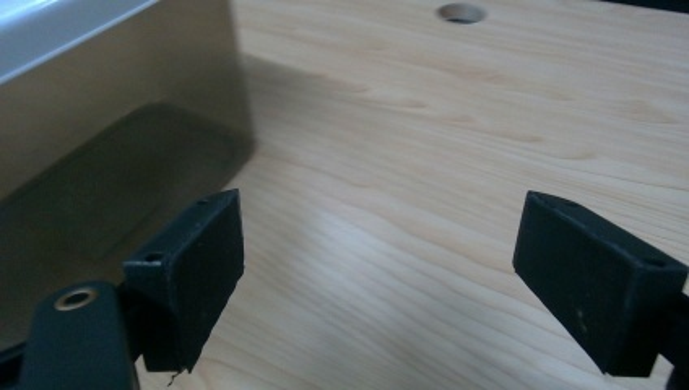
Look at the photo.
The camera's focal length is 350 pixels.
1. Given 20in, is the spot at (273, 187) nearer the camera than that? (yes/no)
Yes
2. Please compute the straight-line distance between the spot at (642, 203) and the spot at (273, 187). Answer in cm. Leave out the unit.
22
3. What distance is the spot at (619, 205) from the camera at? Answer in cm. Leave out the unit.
21
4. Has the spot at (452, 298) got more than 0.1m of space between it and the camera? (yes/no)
Yes
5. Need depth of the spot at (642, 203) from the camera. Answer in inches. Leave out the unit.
8
